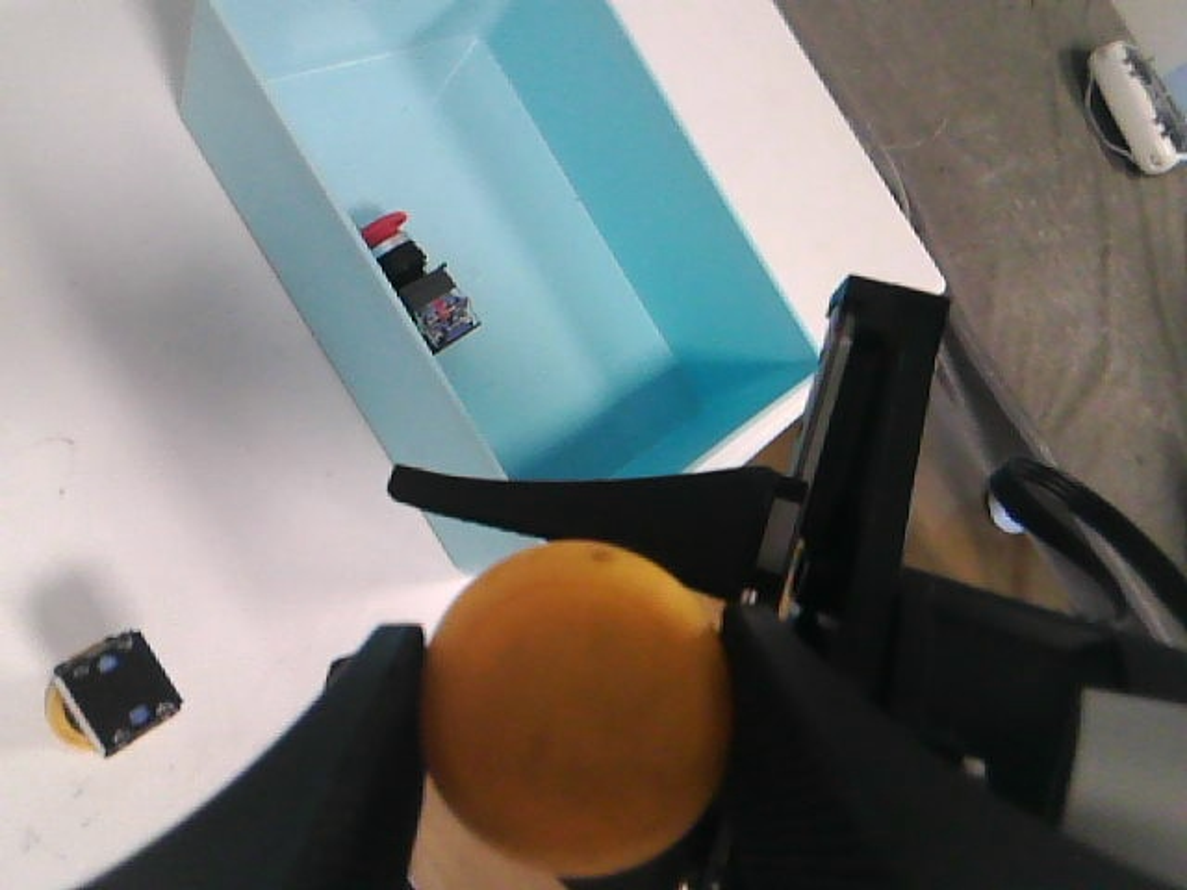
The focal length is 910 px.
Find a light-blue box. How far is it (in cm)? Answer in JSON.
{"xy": [512, 121], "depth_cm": 59.0}
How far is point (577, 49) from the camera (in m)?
0.569
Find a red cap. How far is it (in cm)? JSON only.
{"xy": [384, 227], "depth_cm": 48.5}
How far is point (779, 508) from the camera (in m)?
0.163
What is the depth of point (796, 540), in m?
0.164
